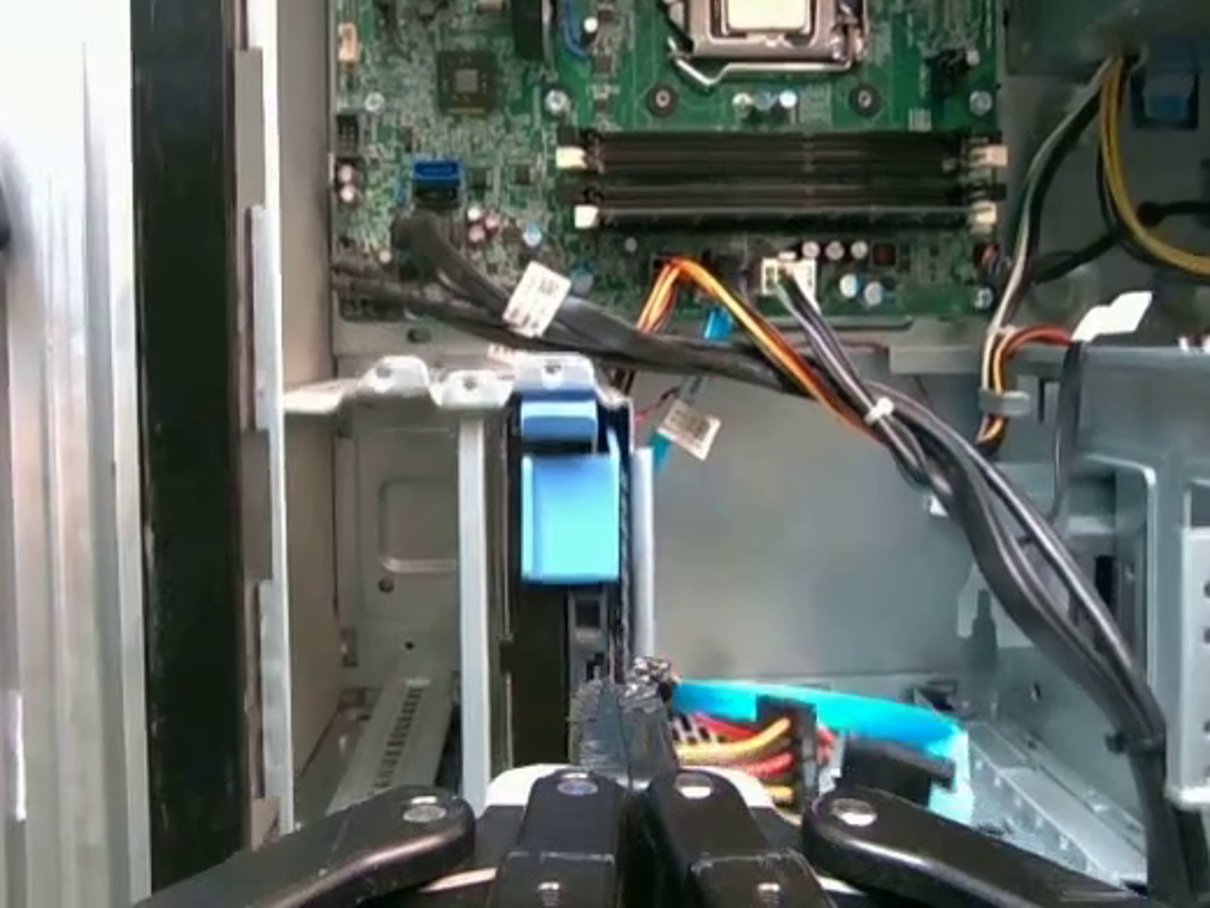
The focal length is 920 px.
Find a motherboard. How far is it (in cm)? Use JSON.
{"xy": [657, 24], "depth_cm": 33.5}
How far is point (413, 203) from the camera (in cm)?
33.2
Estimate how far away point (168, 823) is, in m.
0.179
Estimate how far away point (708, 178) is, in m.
0.329
